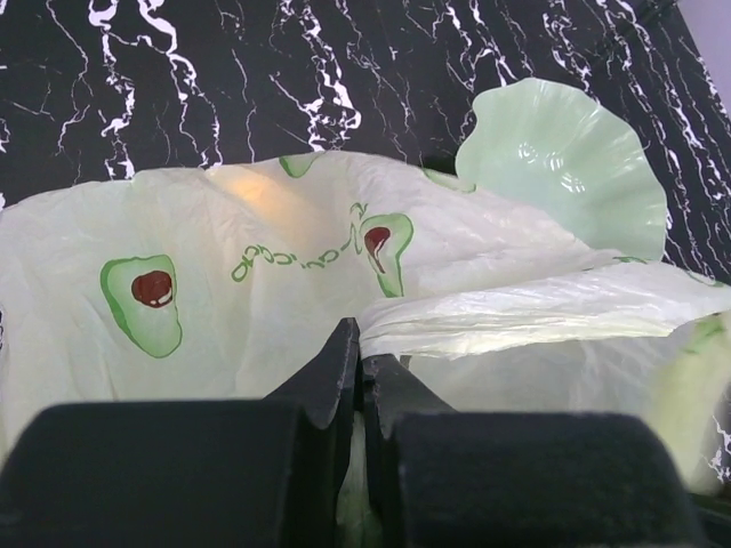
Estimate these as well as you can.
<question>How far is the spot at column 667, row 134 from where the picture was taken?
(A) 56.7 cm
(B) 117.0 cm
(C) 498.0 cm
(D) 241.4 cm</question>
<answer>A</answer>
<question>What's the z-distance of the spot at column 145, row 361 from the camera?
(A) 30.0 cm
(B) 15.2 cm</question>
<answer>A</answer>
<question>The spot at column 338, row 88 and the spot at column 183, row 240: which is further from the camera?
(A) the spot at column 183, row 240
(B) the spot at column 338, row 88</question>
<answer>B</answer>
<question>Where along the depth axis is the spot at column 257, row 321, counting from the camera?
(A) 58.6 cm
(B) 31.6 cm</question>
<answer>B</answer>
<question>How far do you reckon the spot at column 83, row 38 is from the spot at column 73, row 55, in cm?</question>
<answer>1.8 cm</answer>
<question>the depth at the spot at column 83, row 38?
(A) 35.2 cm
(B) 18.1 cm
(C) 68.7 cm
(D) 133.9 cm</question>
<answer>A</answer>
